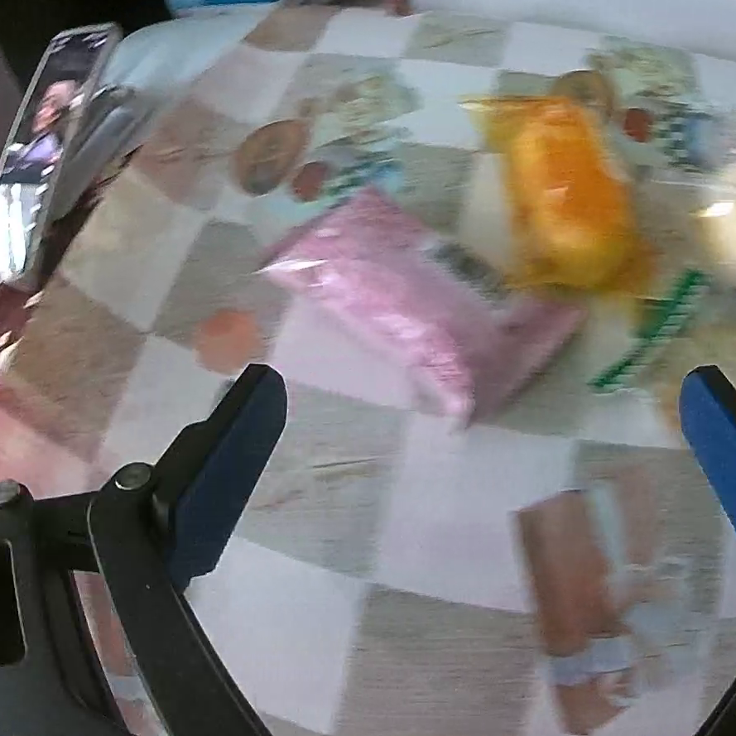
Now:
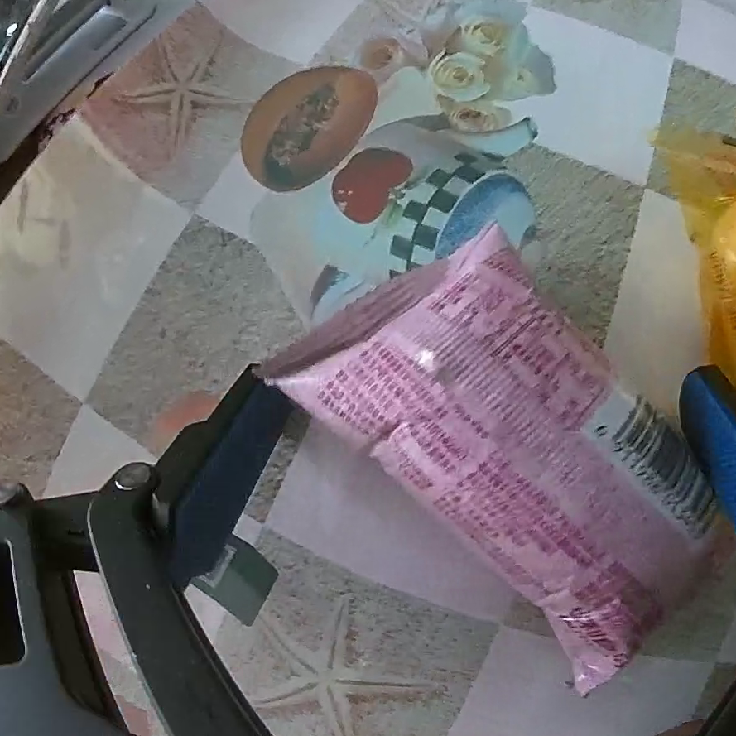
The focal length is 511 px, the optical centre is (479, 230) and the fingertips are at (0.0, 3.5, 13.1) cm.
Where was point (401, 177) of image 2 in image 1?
[328, 174]
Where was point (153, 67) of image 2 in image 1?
[168, 137]
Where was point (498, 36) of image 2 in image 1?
[381, 83]
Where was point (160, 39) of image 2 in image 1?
[168, 120]
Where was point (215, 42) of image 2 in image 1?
[204, 118]
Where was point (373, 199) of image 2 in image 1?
[314, 189]
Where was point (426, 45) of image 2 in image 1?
[336, 98]
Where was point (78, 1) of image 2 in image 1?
[95, 105]
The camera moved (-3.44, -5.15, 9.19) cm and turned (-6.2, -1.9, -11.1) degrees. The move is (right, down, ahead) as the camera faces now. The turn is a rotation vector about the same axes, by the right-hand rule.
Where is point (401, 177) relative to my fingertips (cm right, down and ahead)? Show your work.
In image 1: (328, 174)
Lens distortion: small
Without the rotation = (328, 174) rotated by (6.2, 1.9, 11.1) degrees = (362, 91)
Parallax in y = 91 - 177 = -86 px
Pixels from centre = 91 - 230 = -139 px
Depth = (focal length * move down - pixels from centre * move ahead) / parallax = (511 * (-5.15) - (-139) * 9.19) / (-86) = (-2631.65 - (-1277.41)) / (-86) = -1354.24 / (-86) = 15.7 cm
Right of the camera = (x - centre x) * depth / focal length = (401 - 479) * 15.7 / 511 = -2.4 cm
Down from the camera = (y - centre y) * depth / focal length = (177 - 230) * 15.7 / 511 = -1.6 cm
Offset = (right, down, depth) - fingertips = (-2.4, -1.6, 15.7) - (0.0, 3.5, 13.1) = (-2.4, -5.1, 2.6) cm
Would the fingertips close on that exact spot? no
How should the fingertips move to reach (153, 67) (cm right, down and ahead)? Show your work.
In image 1: (168, 137)
Lens distortion: too large to triangulate
Depth by eye: about 13.9 cm
Right of the camera: about -10.9 cm
Down from the camera: about -5.5 cm
Offset = (right, down, depth) - fingertips = (-10.9, -5.5, 13.9) - (0.0, 3.5, 13.1) = (-10.9, -9.0, 0.8) cm
Would the fingertips close on that exact spot? no
